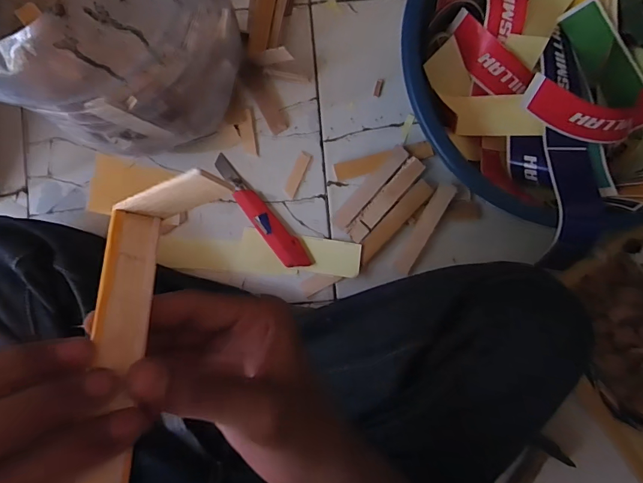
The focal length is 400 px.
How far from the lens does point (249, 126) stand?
0.531 meters

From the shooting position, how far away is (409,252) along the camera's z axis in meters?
0.517

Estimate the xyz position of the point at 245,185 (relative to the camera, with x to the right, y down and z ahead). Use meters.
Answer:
(-0.100, -0.073, 0.529)

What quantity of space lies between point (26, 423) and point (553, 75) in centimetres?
51.5

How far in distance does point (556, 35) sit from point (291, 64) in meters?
0.313

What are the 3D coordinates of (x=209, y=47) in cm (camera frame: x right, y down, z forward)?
(-11.1, -19.0, 39.4)

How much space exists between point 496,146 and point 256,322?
0.369 meters

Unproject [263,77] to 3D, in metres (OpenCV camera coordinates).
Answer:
(-0.077, -0.216, 0.528)

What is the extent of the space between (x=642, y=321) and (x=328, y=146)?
45.2 cm

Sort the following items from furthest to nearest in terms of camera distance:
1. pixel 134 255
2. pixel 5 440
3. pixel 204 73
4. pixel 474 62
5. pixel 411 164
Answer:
pixel 411 164 > pixel 474 62 > pixel 204 73 > pixel 134 255 > pixel 5 440

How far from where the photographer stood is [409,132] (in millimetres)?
530

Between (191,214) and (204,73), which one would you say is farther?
(191,214)

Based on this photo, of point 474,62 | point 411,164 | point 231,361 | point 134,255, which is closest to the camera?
point 134,255

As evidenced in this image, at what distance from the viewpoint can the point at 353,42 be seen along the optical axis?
54.2 cm

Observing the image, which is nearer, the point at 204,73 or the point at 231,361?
the point at 231,361

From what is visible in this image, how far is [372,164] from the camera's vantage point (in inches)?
20.48

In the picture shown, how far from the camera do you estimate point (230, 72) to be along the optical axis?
446 mm

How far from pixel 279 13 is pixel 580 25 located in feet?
1.147

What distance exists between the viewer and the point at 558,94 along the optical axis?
0.410 metres

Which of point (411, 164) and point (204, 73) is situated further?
point (411, 164)

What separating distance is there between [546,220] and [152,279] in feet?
1.237

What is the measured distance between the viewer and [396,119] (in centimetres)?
53.1

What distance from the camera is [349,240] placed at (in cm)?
51.7
